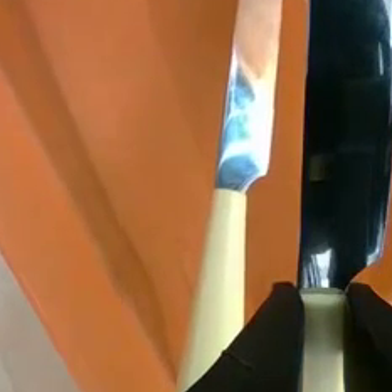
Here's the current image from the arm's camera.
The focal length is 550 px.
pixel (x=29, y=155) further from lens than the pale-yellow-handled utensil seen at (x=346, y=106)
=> Yes
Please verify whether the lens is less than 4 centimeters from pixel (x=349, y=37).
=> No
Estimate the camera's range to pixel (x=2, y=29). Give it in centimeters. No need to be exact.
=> Roughly 20 centimeters
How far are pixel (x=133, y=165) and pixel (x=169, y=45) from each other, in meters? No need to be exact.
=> Roughly 0.04 meters
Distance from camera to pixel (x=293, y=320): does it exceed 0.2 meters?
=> No
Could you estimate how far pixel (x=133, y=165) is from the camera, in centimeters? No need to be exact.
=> Roughly 20 centimeters
